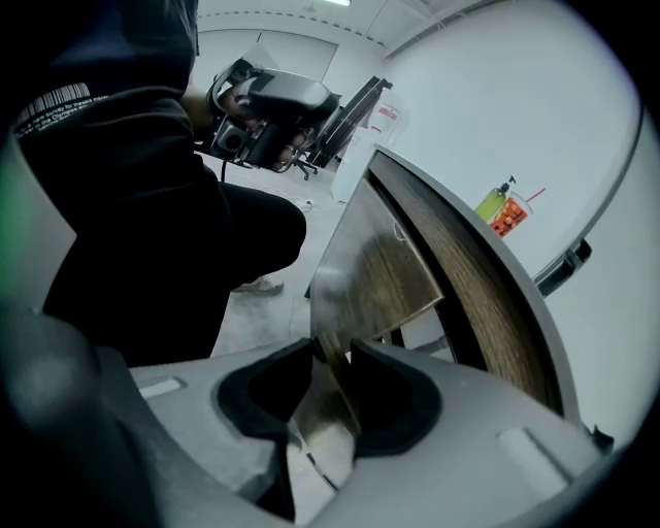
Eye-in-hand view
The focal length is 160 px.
Q: Need depth of the spot at pixel column 361, row 285 from the camera. Use cm. Digits only.
A: 31.8
Q: So how far away from us is the spot at pixel column 325, row 167 in this picture, in cm? Digits only.
A: 249.2
Q: How far does the camera sit from the spot at pixel column 453, row 209, in cm? Digits only.
A: 14.5
Q: Need the camera-distance difference: the spot at pixel column 406, row 216 minus the spot at pixel column 426, row 246. Use cm. Digits only.
A: 4.0
Q: I want to know how far the spot at pixel column 417, row 219 is from the camera. Use cm. Digits only.
A: 19.7
